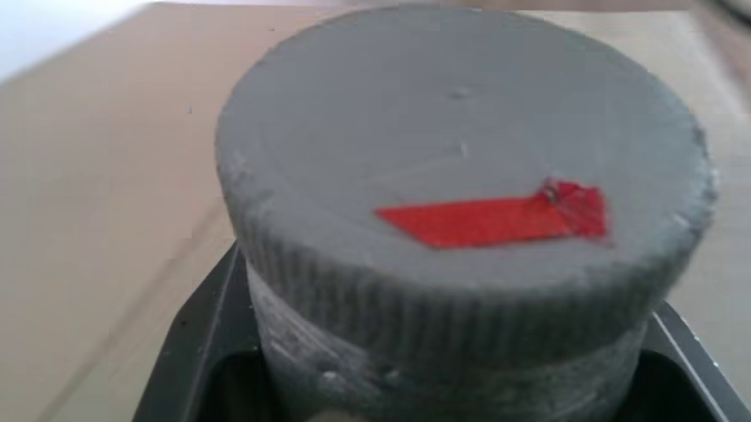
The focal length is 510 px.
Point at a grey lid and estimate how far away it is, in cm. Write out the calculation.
Position in the image: (411, 104)
Endpoints: (217, 170), (711, 199)
Apparent size = √((711 - 217)² + (199 - 170)²) = 495 px
Actual size ≈ 5.3 cm
Depth = focal length × actual size / apparent size = 510 × 5.3 / 495 = 5.5 cm
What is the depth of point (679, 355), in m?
0.062
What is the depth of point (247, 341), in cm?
6.2
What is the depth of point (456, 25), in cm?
6.7
